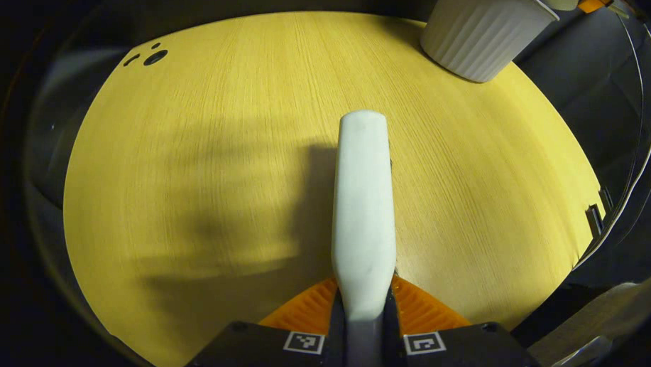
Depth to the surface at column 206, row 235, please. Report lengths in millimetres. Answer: 175 mm.
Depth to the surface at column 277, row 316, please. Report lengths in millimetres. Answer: 96 mm.
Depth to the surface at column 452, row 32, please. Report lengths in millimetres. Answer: 232 mm.
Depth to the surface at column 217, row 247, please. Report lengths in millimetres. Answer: 173 mm.
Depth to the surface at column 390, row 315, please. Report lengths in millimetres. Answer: 96 mm.
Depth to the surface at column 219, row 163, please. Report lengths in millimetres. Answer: 198 mm.
